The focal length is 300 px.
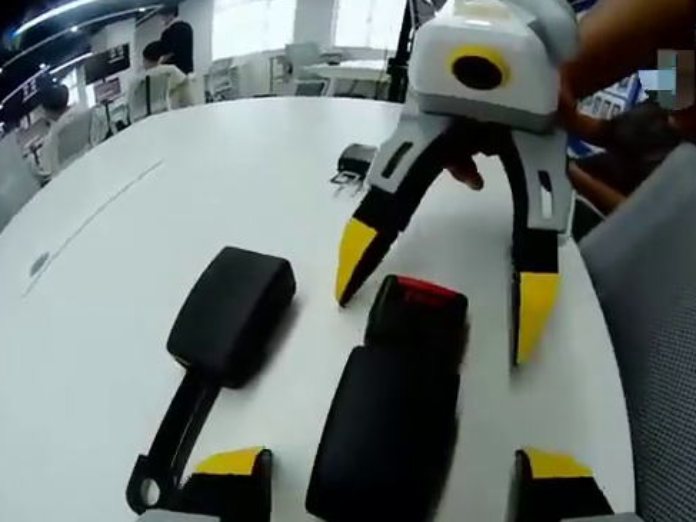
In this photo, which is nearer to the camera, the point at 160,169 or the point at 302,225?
the point at 302,225

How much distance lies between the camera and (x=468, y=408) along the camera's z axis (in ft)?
0.423

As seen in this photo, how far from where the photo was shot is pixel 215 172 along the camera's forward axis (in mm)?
329

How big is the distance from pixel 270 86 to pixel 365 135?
445.5 centimetres

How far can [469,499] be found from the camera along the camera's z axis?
0.094m

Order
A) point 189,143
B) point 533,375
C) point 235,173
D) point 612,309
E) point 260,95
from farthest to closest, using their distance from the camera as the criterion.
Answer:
1. point 260,95
2. point 189,143
3. point 235,173
4. point 612,309
5. point 533,375

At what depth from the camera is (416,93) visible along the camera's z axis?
5.60 inches

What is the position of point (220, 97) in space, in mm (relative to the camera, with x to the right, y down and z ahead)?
(-1869, -2378, 3634)

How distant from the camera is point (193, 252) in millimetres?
218

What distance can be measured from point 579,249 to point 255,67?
4.927 meters

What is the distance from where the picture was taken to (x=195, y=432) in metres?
0.117

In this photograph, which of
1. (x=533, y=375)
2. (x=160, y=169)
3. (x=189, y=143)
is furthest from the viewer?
(x=189, y=143)

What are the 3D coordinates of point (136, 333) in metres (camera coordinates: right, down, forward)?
(-0.141, 0.040, 0.160)

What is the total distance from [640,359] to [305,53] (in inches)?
117.39

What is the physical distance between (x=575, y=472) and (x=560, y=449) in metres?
0.064

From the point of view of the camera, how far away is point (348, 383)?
11.4 centimetres

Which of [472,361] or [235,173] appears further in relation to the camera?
[235,173]

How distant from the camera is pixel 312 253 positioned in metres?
0.215

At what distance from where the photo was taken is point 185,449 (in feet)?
0.361

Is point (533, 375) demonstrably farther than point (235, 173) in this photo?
No

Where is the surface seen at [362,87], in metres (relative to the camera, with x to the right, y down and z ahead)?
(0.072, -1.473, 2.267)

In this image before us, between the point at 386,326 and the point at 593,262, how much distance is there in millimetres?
251

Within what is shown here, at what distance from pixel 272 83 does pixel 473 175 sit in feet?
15.379
